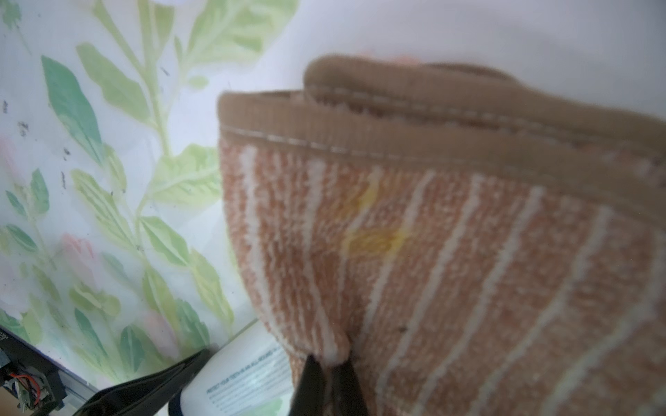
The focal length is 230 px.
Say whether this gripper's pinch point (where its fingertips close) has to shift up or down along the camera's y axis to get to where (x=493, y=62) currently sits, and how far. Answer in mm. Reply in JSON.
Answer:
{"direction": "up", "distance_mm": 92}

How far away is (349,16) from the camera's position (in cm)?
7.6

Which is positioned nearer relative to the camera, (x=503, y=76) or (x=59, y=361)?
(x=503, y=76)

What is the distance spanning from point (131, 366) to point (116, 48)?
0.233 metres

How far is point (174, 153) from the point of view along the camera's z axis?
0.116m

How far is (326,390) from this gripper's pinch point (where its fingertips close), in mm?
23

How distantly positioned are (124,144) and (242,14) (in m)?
0.092

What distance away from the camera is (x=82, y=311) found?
201mm

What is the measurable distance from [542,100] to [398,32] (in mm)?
46

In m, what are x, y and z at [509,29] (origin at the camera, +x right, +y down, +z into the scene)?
(0.051, -0.048, 0.065)

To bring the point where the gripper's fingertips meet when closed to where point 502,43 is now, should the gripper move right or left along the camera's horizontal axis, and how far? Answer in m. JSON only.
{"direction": "right", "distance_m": 0.049}

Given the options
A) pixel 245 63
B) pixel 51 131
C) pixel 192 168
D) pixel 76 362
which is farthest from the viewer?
pixel 76 362

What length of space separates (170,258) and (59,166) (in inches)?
3.56

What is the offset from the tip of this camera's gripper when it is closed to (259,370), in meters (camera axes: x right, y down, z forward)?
(-0.036, 0.026, 0.027)

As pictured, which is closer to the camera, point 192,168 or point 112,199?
point 192,168

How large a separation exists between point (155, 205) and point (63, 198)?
0.276ft

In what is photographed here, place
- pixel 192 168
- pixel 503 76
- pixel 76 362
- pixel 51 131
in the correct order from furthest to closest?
pixel 76 362
pixel 51 131
pixel 192 168
pixel 503 76

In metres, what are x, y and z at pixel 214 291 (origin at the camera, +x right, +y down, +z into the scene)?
(-0.067, 0.043, 0.138)

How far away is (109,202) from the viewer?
0.467 feet

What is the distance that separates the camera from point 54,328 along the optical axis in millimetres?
233

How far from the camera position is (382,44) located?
0.076 meters

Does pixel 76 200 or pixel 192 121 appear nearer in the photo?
pixel 192 121

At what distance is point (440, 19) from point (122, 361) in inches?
12.30

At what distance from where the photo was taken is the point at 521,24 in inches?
2.53

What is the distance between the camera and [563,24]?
0.062 m

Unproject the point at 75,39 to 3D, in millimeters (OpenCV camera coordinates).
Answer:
(-121, -78, 112)

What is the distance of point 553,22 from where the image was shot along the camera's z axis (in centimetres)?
6.2
